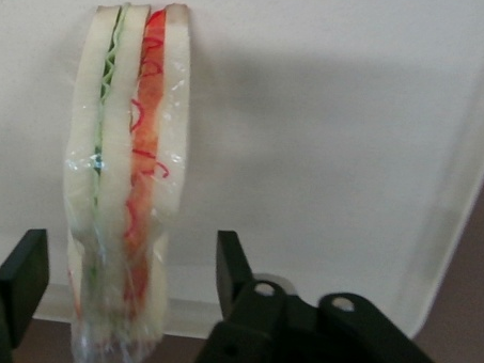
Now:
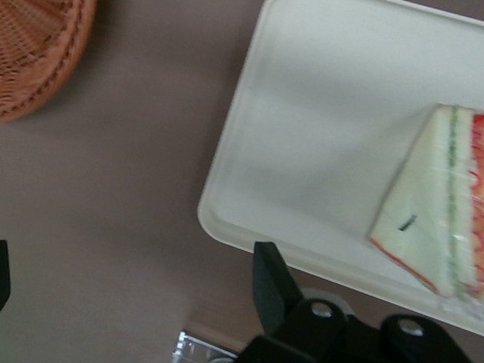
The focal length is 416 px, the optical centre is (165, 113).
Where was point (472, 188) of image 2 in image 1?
[133, 127]
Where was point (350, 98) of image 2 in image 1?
out of view
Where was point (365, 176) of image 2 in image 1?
[45, 148]
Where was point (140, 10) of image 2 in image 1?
out of view
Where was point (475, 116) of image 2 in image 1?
[151, 15]
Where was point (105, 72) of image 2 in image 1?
out of view
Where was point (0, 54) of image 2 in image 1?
out of view
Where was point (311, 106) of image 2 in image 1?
out of view
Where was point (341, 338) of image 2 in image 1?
on the gripper
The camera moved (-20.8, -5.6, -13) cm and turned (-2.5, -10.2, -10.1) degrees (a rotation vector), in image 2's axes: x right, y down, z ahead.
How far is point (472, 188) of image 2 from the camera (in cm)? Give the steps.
In image 1: (133, 127)
Lens distortion: small
Corrected for the turn = (133, 127) rotated by (2.5, 10.2, 10.1) degrees = (207, 110)
Disparity in x = 207 - 472 = -265 px
Pixels from centre = 207 - 165 = 42 px
Depth = (focal length · move right - pixels from centre · move ahead) / disparity = (416 · (-20.8) - 42 · (-13)) / (-265) = (-8652.8 - (-546)) / (-265) = -8106.8 / (-265) = 30.6 cm
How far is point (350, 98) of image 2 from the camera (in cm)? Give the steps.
In image 1: out of view, so can't triangulate
Depth ≈ 35.3 cm
